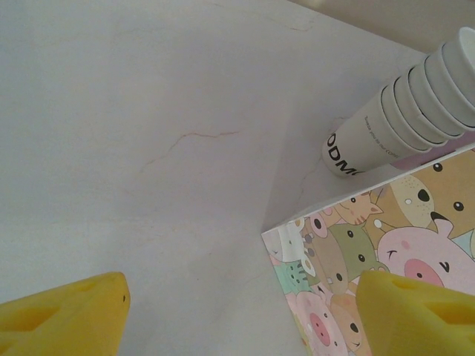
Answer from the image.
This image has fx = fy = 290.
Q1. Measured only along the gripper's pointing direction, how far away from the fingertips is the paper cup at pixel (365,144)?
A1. 9.7 in

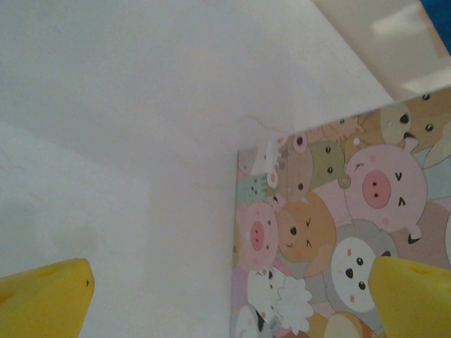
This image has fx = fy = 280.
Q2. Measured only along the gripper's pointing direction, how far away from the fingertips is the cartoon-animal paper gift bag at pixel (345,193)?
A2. 4.5 in

